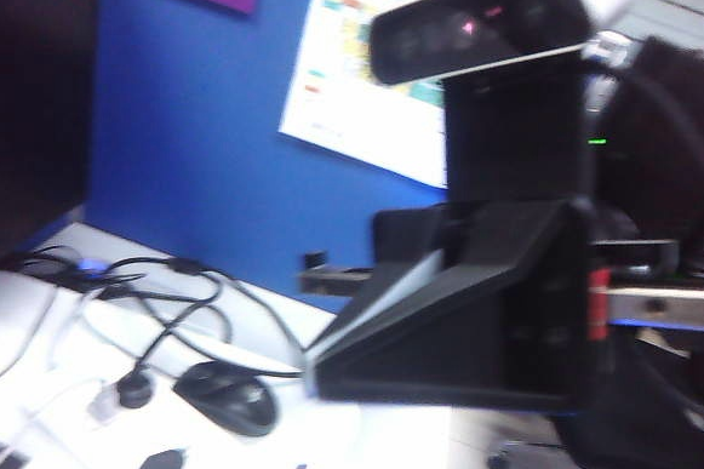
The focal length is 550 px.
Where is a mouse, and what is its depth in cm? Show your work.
Location: (227, 392)
Edge pixels: (181, 375), (278, 414)
Size in pixels = √((278 - 181)² + (414 - 375)²) = 105 px
Real size ≈ 10.1 cm
Distance from the camera = focal length × real size / size in pixels = 550 × 10.1 / 105 = 52.9 cm
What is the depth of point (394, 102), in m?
0.628
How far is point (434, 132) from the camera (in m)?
0.637
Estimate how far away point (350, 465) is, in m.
0.607
